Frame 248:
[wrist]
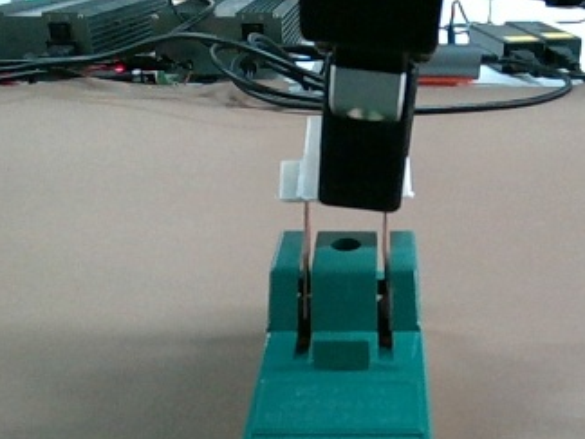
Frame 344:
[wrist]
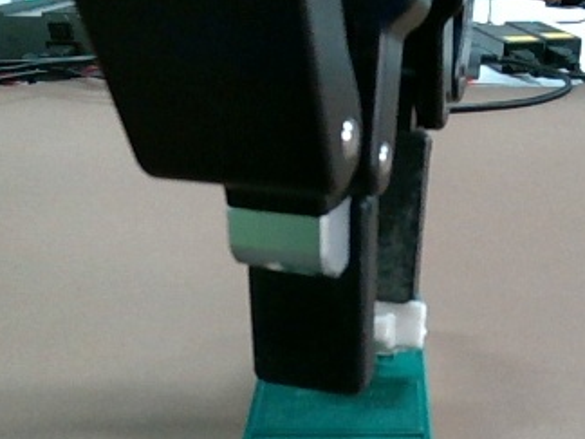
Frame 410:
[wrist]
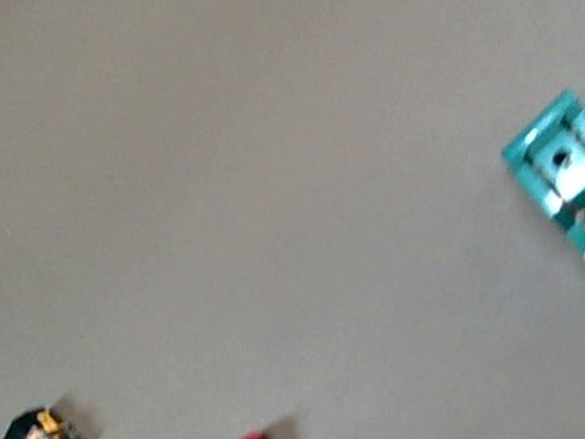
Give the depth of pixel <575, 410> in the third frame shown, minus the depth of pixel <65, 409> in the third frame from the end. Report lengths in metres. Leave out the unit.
0.106

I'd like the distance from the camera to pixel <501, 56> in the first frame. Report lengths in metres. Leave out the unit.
0.699

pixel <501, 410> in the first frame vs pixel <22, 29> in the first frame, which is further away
pixel <22, 29> in the first frame

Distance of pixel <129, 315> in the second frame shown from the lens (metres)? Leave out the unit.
0.278

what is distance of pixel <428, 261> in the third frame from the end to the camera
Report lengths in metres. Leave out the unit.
0.305

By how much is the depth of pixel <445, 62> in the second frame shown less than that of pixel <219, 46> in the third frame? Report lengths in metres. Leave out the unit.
0.293

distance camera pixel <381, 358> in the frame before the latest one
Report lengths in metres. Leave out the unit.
0.179

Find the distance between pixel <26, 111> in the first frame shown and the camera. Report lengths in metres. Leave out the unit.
0.592

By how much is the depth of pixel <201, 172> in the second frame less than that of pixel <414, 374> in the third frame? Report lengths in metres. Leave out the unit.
0.266

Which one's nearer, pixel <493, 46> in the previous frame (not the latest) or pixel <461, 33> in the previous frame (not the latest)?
pixel <461, 33> in the previous frame (not the latest)

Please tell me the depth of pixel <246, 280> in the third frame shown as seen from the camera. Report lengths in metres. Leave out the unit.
0.441

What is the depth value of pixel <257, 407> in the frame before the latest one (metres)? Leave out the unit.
0.165

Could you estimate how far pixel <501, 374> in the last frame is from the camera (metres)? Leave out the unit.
0.352

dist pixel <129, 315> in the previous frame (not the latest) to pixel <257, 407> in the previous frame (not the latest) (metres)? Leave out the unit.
0.125

